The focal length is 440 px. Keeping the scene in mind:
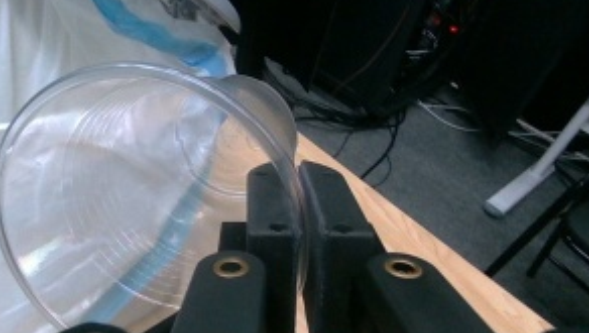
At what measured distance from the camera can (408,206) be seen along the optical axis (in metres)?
1.556

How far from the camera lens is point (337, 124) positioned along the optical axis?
186.2cm

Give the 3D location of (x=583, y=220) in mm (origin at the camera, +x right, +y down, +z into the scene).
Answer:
(576, 111, 937)

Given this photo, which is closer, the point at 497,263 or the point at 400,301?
the point at 400,301

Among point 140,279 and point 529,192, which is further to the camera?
point 529,192

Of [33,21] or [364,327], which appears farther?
[33,21]

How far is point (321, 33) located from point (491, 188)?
0.865 m

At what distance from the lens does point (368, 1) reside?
153.6cm

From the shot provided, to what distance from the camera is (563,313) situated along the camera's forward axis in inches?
51.34

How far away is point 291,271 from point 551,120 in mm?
2197

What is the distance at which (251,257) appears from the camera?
0.075 m

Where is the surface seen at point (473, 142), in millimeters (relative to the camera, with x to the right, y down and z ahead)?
(755, -101, 1966)

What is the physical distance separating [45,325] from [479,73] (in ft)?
6.439

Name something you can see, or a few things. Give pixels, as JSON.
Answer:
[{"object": "clear plastic cup", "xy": [146, 202]}]

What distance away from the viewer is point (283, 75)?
1932 mm

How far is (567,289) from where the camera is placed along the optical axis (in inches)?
54.17

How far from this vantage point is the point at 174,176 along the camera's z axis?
0.163 metres

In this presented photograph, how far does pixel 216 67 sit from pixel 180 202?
0.113 metres
